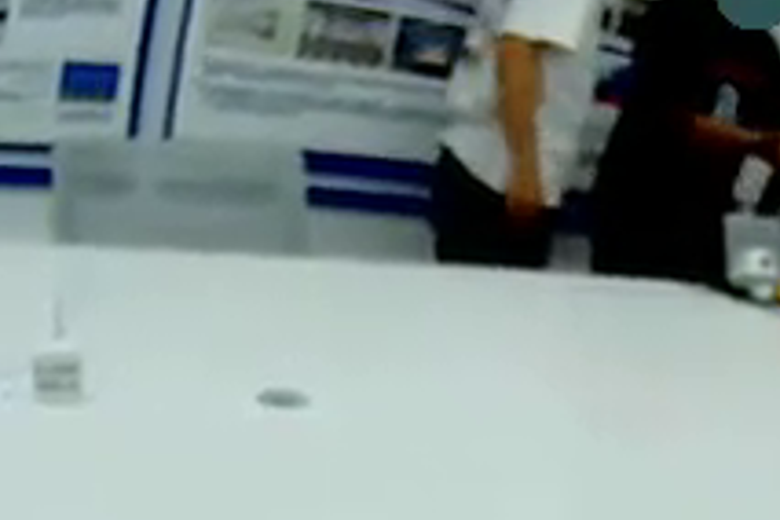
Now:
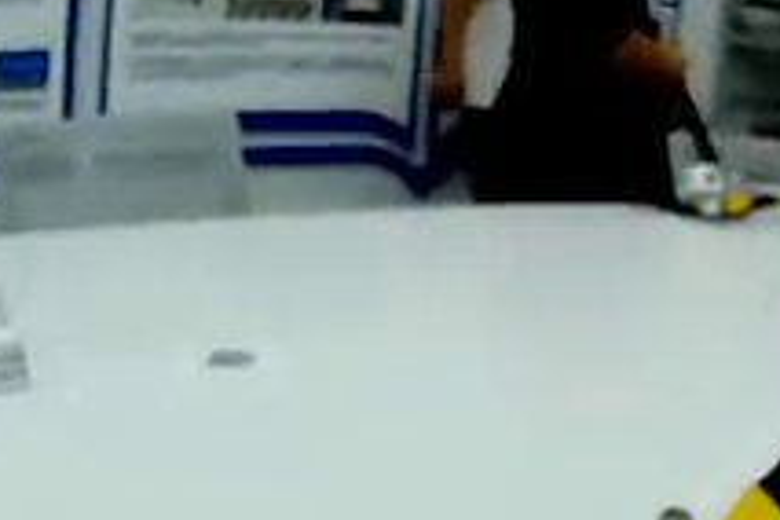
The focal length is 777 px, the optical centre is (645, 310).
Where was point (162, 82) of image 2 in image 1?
[230, 112]
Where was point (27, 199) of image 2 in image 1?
[87, 211]
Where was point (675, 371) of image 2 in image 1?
[720, 455]
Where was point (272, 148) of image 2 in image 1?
[335, 190]
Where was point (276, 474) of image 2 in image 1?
[322, 518]
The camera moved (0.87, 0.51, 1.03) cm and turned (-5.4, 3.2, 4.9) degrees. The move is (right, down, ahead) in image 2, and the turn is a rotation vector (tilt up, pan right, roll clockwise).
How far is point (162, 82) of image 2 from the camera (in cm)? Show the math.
Match in image 1: (230, 112)
Lens distortion: too large to triangulate
Depth by eye ≈ 175.9 cm
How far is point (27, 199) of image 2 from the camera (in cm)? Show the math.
Match in image 1: (87, 211)
Lens distortion: too large to triangulate
Depth by eye ≈ 81.1 cm
